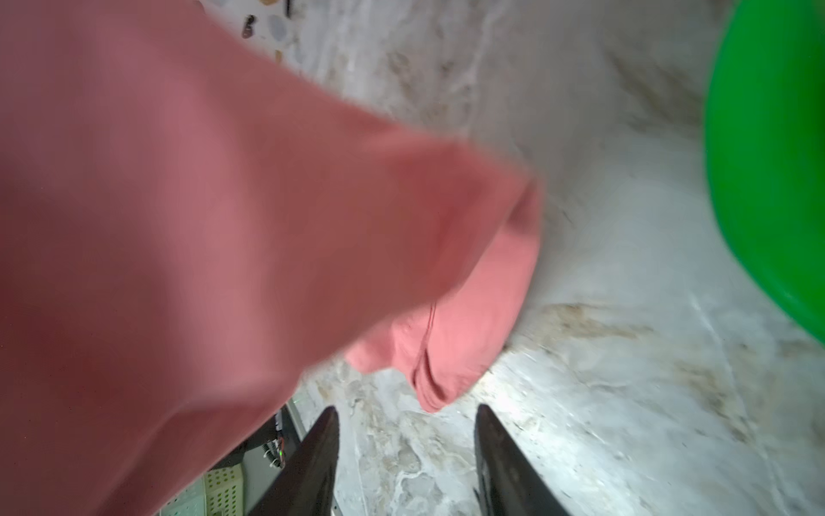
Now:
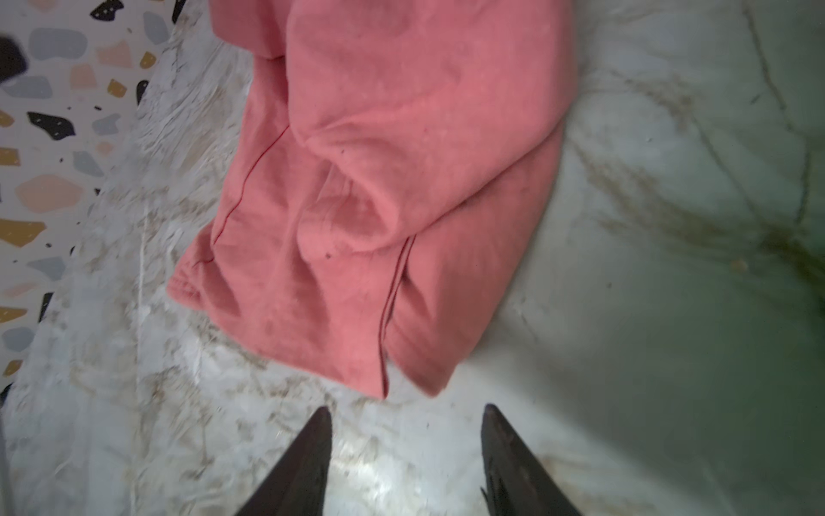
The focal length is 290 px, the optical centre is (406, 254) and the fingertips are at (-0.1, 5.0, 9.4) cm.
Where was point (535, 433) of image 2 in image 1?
[570, 291]
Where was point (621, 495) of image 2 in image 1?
[628, 323]
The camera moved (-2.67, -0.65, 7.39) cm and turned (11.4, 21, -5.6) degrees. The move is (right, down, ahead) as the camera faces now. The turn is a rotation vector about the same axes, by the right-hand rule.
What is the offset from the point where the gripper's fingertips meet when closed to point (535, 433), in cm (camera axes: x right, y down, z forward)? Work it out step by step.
Match in image 1: (570, 291)
Lens distortion: small
Corrected for the turn = (570, 291) rotated by (-11.4, -21, 5.6) degrees = (447, 354)
Parallax in x = 447 - 535 = -88 px
Pixels from centre = 447 - 406 = 41 px
Depth = (focal length * move right - pixels from centre * move ahead) / parallax = (290 * (-2.67) - 41 * 7.39) / (-88) = (-774.3 - 302.99) / (-88) = -1077.29 / (-88) = 12.2 cm
Right of the camera ~ 5.5 cm
Down from the camera ~ 7.0 cm
From the fingertips = (right, down, depth) - fingertips = (5.5, 7.0, 12.2) - (-0.1, 5.0, 9.4) = (5.6, 2.0, 2.8) cm
Would the fingertips close on that exact spot? no
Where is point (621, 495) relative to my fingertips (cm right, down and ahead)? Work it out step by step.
Match in image 1: (628, 323)
Lens distortion: small
Corrected for the turn = (628, 323) rotated by (-11.4, -21, 5.6) degrees = (491, 384)
Parallax in x = 491 - 621 = -130 px
Pixels from centre = 491 - 406 = 85 px
Depth = (focal length * move right - pixels from centre * move ahead) / parallax = (290 * (-2.67) - 85 * 7.39) / (-130) = (-774.3 - 628.15) / (-130) = -1402.45 / (-130) = 10.8 cm
Right of the camera ~ 8.0 cm
Down from the camera ~ 8.4 cm
From the fingertips = (right, down, depth) - fingertips = (8.0, 8.4, 10.8) - (-0.1, 5.0, 9.4) = (8.1, 3.4, 1.4) cm
Would the fingertips close on that exact spot? no
